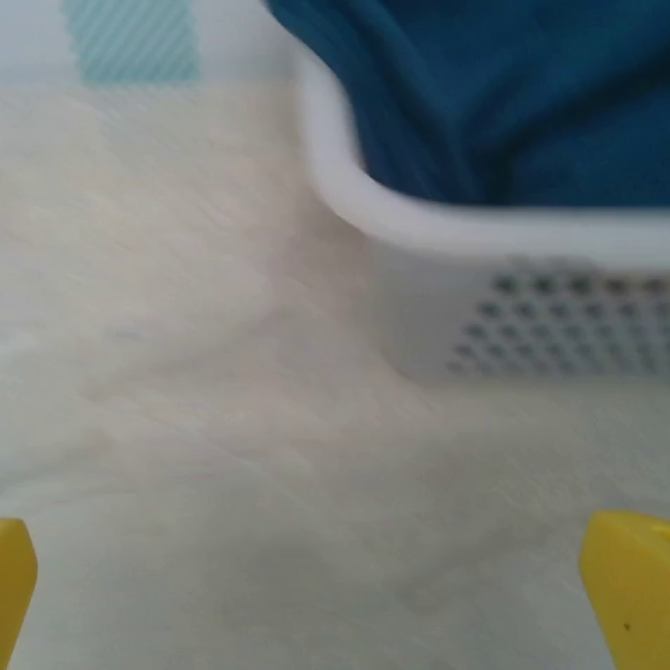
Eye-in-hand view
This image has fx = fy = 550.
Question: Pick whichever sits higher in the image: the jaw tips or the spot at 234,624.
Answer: the jaw tips

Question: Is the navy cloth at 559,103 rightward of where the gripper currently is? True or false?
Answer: true

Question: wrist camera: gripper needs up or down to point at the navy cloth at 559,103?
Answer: up

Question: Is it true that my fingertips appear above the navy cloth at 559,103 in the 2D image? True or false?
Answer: false

